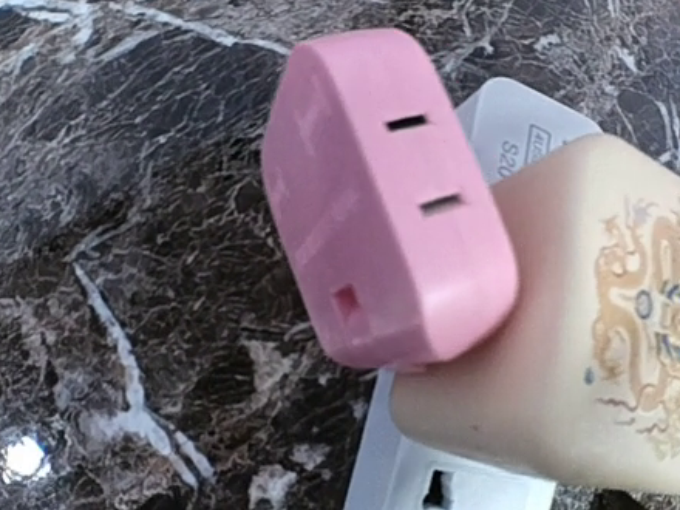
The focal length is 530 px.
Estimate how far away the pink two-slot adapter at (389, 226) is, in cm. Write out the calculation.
Real size: about 4.9 cm
Edge pixels: (320, 38), (439, 360)
Size in the image = sqrt((439 - 320)^2 + (360 - 38)^2) = 343 px
Distance = focal length * real size / size in the image = 530 * 4.9 / 343 = 7.6 cm
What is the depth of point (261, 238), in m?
0.15
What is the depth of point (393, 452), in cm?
12.1
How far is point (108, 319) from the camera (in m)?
0.13
